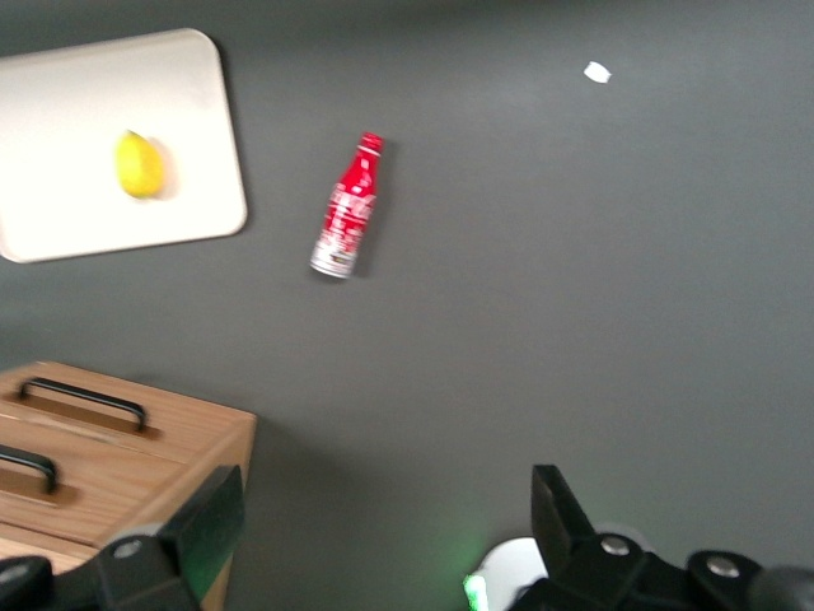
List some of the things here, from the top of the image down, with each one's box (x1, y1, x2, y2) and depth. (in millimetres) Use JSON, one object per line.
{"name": "white tray", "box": [0, 29, 247, 262], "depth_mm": 663}
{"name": "white paper scrap", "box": [584, 61, 612, 84], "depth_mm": 622}
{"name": "yellow lemon", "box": [116, 131, 164, 199], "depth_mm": 618}
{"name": "red bottle", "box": [310, 132, 383, 277], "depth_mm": 616}
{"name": "wooden drawer box", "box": [0, 363, 256, 573], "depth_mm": 516}

